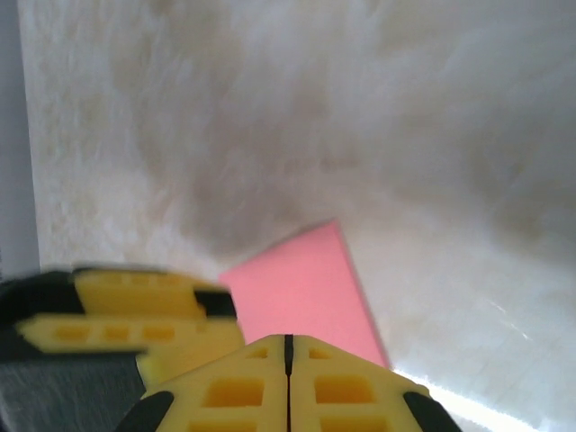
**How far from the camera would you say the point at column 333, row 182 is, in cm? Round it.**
About 16 centimeters

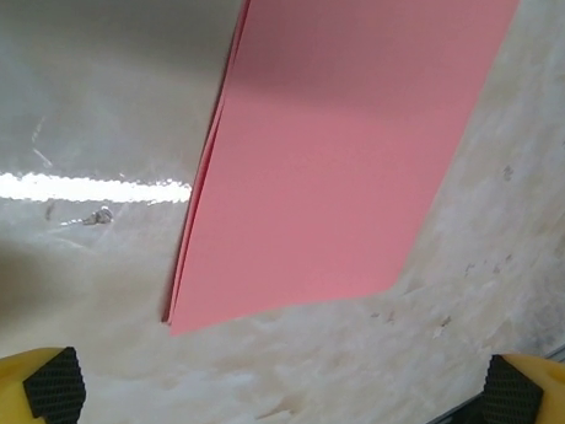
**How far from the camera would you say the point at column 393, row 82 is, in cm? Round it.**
About 14 centimeters

